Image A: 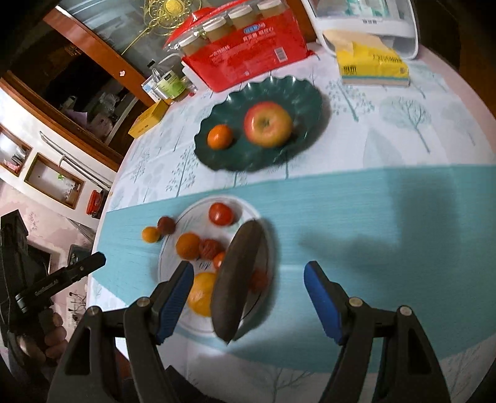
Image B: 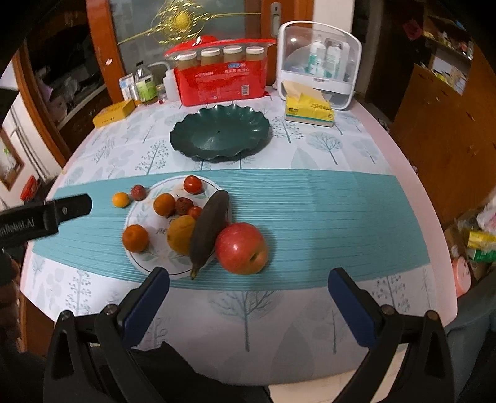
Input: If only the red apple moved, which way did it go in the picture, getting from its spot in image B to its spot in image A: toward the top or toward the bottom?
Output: toward the top
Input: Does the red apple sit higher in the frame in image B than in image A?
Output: no
